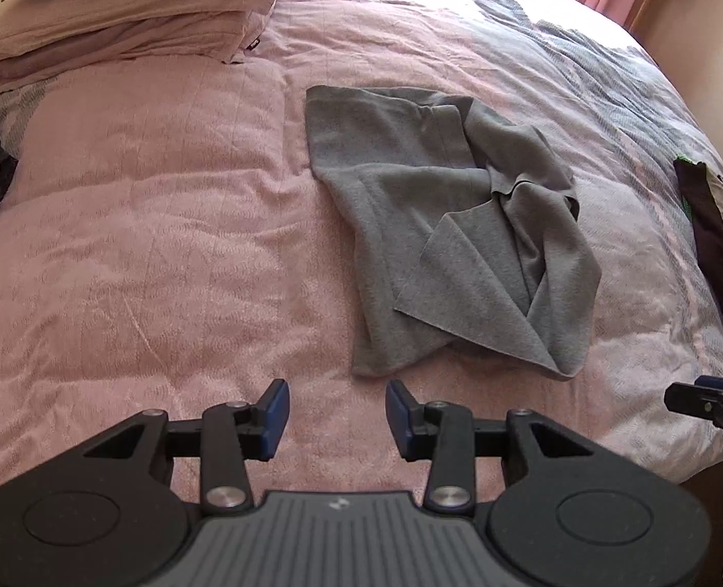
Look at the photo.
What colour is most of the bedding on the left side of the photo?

Most of the bedding on the left side is pink.

How far does the spot at [265, 57] lie from the point of view of this shot in cm? Just the number.

57.8

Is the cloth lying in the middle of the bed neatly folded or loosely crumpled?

It is loosely crumpled, with uneven folds.

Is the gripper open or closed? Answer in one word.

Open

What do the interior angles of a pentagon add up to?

The interior angles of a pentagon add up to 540 degrees.

